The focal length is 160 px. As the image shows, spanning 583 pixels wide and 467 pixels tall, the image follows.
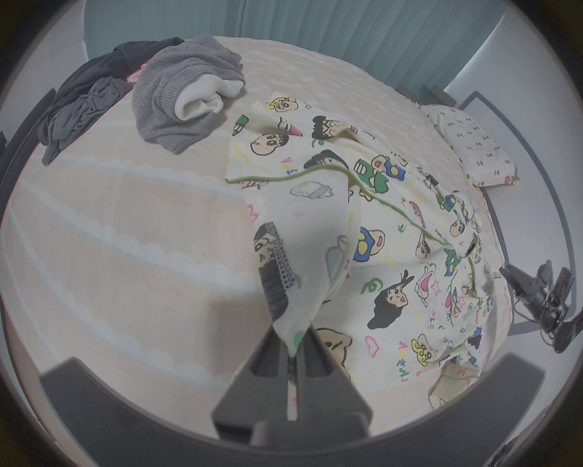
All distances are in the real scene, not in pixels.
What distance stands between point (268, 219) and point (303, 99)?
0.877ft

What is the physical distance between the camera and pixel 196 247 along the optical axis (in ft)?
0.366

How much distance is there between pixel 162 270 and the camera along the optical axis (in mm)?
98

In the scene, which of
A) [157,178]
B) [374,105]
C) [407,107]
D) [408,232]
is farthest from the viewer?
[407,107]

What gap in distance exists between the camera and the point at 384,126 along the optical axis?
0.944ft

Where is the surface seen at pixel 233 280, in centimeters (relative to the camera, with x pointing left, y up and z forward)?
(4.2, -3.5, 11.0)

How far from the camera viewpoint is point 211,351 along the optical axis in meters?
0.087

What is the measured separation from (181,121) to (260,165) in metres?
0.106

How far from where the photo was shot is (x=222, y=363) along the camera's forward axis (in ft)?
0.279

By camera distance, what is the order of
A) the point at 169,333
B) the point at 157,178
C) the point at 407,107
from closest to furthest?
the point at 169,333
the point at 157,178
the point at 407,107

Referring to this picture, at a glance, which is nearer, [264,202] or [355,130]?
[264,202]

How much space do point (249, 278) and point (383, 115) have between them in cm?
49.8

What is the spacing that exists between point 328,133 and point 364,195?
0.091 meters

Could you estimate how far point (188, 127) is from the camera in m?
0.137

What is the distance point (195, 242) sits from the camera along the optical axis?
0.113 meters

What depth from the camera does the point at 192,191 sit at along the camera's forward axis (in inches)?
5.07

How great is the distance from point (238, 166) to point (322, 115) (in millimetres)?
131

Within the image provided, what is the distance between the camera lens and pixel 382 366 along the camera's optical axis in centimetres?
10.2

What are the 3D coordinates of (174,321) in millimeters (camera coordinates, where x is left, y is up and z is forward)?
(83, -63, 87)

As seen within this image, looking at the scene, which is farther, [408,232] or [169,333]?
[408,232]

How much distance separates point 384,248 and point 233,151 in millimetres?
189

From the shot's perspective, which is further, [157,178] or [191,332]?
[157,178]

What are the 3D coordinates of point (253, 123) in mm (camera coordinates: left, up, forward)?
(42, 125, 156)
